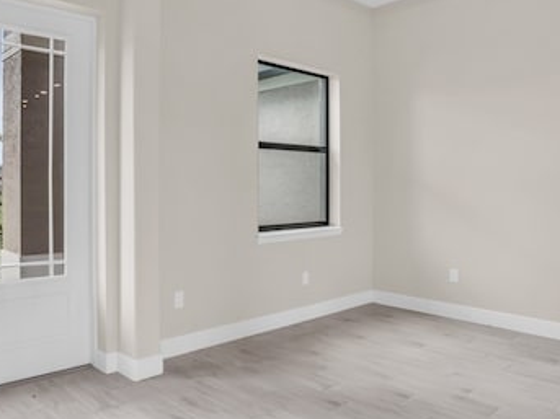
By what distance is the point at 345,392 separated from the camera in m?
3.26

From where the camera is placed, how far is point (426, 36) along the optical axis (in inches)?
203

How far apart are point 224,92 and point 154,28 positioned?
91cm

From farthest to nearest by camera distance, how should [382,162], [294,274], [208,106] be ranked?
1. [382,162]
2. [294,274]
3. [208,106]

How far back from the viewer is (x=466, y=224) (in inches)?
198

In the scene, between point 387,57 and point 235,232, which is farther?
point 387,57

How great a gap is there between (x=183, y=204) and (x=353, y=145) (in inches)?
88.0

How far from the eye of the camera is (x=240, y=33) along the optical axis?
410cm

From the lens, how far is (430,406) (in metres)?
3.14

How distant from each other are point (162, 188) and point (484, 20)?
3.22 meters

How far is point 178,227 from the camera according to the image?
3.70 metres

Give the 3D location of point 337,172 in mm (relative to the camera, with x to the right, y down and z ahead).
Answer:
(521, -371, 5200)

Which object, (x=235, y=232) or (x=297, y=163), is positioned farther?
(x=297, y=163)

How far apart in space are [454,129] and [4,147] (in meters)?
3.89

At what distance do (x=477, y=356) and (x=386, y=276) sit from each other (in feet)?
5.14

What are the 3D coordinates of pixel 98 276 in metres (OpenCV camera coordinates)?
(-1.20, 0.44, 3.29)

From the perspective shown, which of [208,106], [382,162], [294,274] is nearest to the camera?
[208,106]

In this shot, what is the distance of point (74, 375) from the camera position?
3.14 metres

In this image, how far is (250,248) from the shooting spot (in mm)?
4258

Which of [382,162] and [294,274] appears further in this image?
[382,162]

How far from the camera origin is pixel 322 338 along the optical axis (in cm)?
432

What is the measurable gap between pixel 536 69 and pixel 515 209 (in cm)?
115

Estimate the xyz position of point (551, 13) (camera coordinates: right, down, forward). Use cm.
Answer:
(210, -157, 452)
